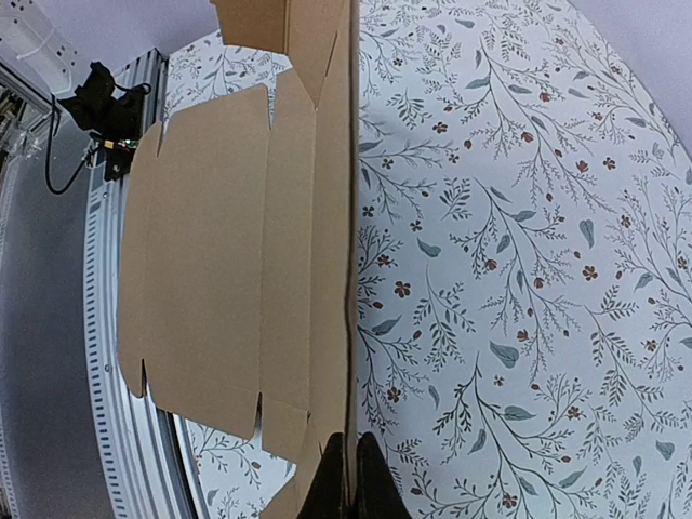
The range from the camera to the spot at (375,497) is 6.2 cm.
The range from the camera to the spot at (513,150) is 38.3 cm.
Measured point to point, the spot at (75,80) and the spot at (558,85) are 66.2 cm apart.
The spot at (75,80) appears at a camera distance of 38.0 cm.
Relative to the camera, the spot at (558,85) sits at a depth of 39.5 cm.
From the lens, the spot at (460,114) is about 41.1 cm away.
